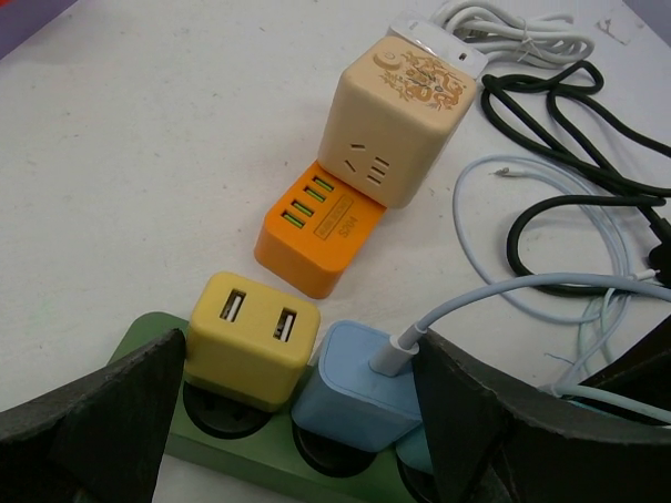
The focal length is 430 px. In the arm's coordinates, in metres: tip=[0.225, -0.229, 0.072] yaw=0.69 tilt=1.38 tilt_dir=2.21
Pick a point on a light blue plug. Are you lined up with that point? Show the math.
Light blue plug: pixel (352, 404)
Going straight down, the gripper lands at: (299, 340)
Gap right in the image: about 0.018 m
Gap up in the image: about -0.021 m
Image right, in the arm's axes = (cos(yaw), sin(yaw)) = (cos(0.69), sin(0.69)) = (0.771, 0.637)
Image up, in the arm's axes = (-sin(yaw), cos(yaw)) = (-0.637, 0.771)
Move = gap right * image right + gap up * image up = 0.018 * (0.771, 0.637) + (-0.021) * (-0.637, 0.771) = (0.027, -0.005) m
Goal = tip + move = (0.225, -0.229) + (0.027, -0.005) = (0.252, -0.234) m
Distance to move = sqrt(0.027^2 + (-0.005)^2) = 0.027 m
Lined up (within 0.02 m)? 0.027 >= 0.02, so no
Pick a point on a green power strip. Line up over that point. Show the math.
Green power strip: pixel (265, 459)
Going straight down, the gripper lands at: (299, 340)
Gap right in the image: about -0.005 m
Gap up in the image: about -0.034 m
Image right, in the arm's axes = (cos(yaw), sin(yaw)) = (cos(0.69), sin(0.69)) = (0.771, 0.637)
Image up, in the arm's axes = (-sin(yaw), cos(yaw)) = (-0.637, 0.771)
Move = gap right * image right + gap up * image up = -0.005 * (0.771, 0.637) + (-0.034) * (-0.637, 0.771) = (0.018, -0.029) m
Goal = tip + move = (0.225, -0.229) + (0.018, -0.029) = (0.243, -0.258) m
Distance to move = sqrt(0.018^2 + (-0.029)^2) = 0.034 m
Lined up to begin with (within 0.02 m)? 0.034 >= 0.02, so no
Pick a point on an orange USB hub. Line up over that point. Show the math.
Orange USB hub: pixel (317, 227)
Going straight down, the gripper lands at: (299, 340)
Gap right in the image: about 0.015 m
Gap up in the image: about 0.077 m
Image right, in the arm's axes = (cos(yaw), sin(yaw)) = (cos(0.69), sin(0.69)) = (0.771, 0.637)
Image up, in the arm's axes = (-sin(yaw), cos(yaw)) = (-0.637, 0.771)
Move = gap right * image right + gap up * image up = 0.015 * (0.771, 0.637) + 0.077 * (-0.637, 0.771) = (-0.037, 0.069) m
Goal = tip + move = (0.225, -0.229) + (-0.037, 0.069) = (0.188, -0.160) m
Distance to move = sqrt((-0.037)^2 + 0.069^2) = 0.078 m
Lined up to begin with (within 0.02 m)? 0.078 >= 0.02, so no
